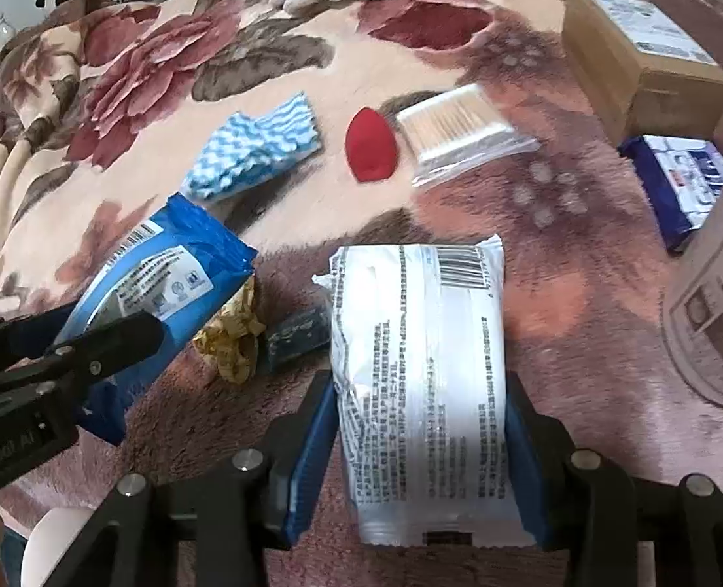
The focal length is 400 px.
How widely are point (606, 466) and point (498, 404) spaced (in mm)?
33

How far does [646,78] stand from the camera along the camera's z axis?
0.184 metres

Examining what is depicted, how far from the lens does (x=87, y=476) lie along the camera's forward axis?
0.245m

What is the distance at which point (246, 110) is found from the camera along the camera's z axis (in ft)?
1.331

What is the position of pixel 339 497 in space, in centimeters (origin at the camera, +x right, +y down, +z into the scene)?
(-1.4, 10.3, 18.6)

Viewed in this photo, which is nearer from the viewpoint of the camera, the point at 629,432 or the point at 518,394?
the point at 518,394

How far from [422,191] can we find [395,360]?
0.189 meters

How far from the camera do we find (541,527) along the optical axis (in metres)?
0.061

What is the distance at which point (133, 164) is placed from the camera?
46.7 cm

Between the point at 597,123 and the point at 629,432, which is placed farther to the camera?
the point at 597,123

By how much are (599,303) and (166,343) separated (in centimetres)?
21.2

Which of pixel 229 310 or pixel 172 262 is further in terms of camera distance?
pixel 229 310

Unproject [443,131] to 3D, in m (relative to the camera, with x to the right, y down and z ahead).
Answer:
(0.055, -0.113, 0.260)

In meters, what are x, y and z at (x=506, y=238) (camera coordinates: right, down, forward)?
(0.085, -0.033, 0.227)

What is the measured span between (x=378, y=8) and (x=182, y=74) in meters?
0.355

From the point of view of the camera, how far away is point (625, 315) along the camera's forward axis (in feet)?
0.593

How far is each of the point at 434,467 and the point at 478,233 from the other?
0.566 ft

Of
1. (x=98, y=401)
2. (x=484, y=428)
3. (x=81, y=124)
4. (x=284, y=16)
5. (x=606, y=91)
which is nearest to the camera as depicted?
(x=484, y=428)

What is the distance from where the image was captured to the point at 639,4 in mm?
228

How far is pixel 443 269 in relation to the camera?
0.374ft

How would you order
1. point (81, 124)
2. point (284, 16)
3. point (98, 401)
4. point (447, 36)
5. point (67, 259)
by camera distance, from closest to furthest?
point (98, 401), point (447, 36), point (67, 259), point (284, 16), point (81, 124)

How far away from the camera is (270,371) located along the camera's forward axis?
0.246m

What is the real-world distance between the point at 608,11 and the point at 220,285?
34.8 centimetres
